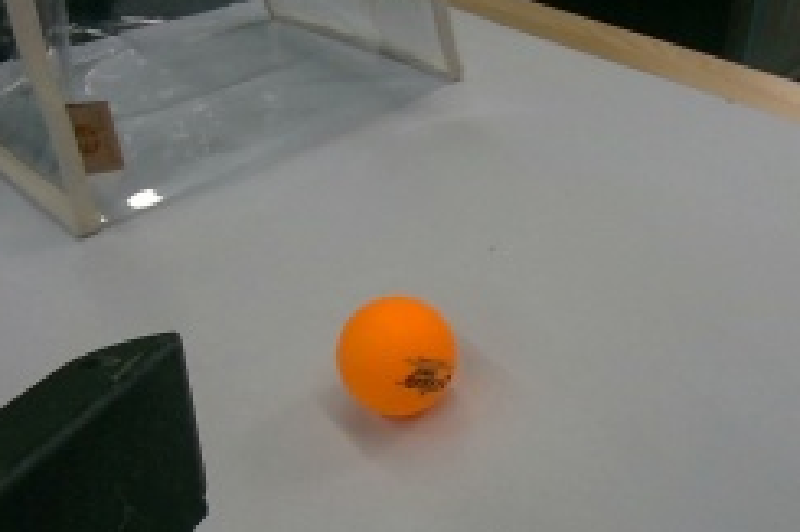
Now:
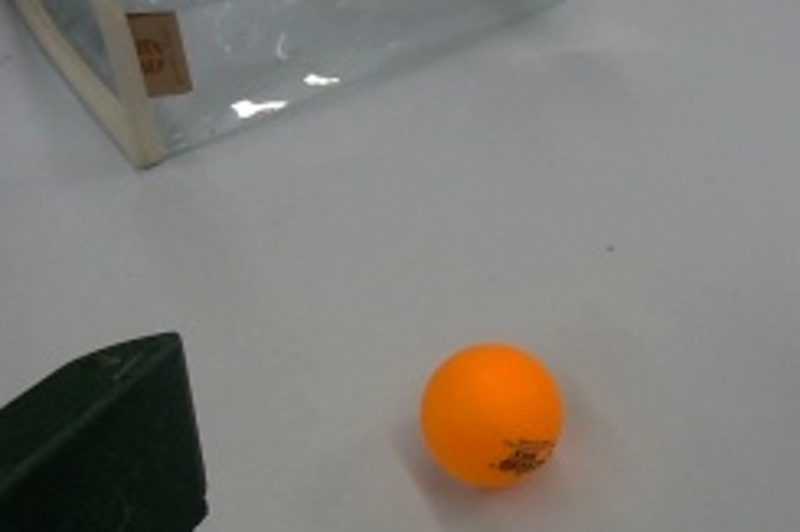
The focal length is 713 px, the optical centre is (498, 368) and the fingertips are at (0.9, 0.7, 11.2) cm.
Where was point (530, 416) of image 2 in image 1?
[427, 341]
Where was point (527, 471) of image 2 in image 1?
[430, 390]
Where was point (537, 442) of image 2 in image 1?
[435, 361]
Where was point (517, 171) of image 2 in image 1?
[410, 205]
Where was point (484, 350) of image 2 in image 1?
[385, 300]
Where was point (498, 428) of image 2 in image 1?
[400, 349]
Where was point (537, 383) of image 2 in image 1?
[431, 320]
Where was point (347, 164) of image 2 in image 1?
[264, 215]
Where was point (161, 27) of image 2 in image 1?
[96, 114]
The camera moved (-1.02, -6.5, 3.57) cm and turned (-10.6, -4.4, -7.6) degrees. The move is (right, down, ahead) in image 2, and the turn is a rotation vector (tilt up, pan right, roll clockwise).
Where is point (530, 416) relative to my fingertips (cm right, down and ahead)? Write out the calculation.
In image 1: (427, 341)
Lens distortion: small
Without the rotation = (427, 341) rotated by (10.6, 4.4, 7.6) degrees = (494, 201)
Disparity in y = 201 - 416 = -215 px
Pixels from centre = 201 - 368 = -167 px
Depth = (focal length * move down - pixels from centre * move ahead) / disparity = (713 * (-6.5) - (-167) * 3.57) / (-215) = (-4634.5 - (-596.19)) / (-215) = -4038.31 / (-215) = 18.8 cm
Right of the camera = (x - centre x) * depth / focal length = (530 - 498) * 18.8 / 713 = 0.8 cm
Down from the camera = (y - centre y) * depth / focal length = (416 - 368) * 18.8 / 713 = 1.3 cm
From the fingertips = (right, down, depth) - fingertips = (0.8, 1.3, 18.8) - (0.9, 0.7, 11.2) = (-0.1, 0.6, 7.6) cm
Between the fingers? no
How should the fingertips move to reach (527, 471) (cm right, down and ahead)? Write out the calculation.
In image 1: (430, 390)
Lens distortion: small
Without the rotation = (430, 390) rotated by (10.6, 4.4, 7.6) degrees = (491, 252)
Disparity in y = 252 - 471 = -219 px
Pixels from centre = 252 - 368 = -116 px
Depth = (focal length * move down - pixels from centre * move ahead) / disparity = (713 * (-6.5) - (-116) * 3.57) / (-219) = (-4634.5 - (-414.12)) / (-219) = -4220.38 / (-219) = 19.3 cm
Right of the camera = (x - centre x) * depth / focal length = (527 - 498) * 19.3 / 713 = 0.8 cm
Down from the camera = (y - centre y) * depth / focal length = (471 - 368) * 19.3 / 713 = 2.8 cm
From the fingertips = (right, down, depth) - fingertips = (0.8, 2.8, 19.3) - (0.9, 0.7, 11.2) = (-0.1, 2.1, 8.1) cm
Between the fingers? no
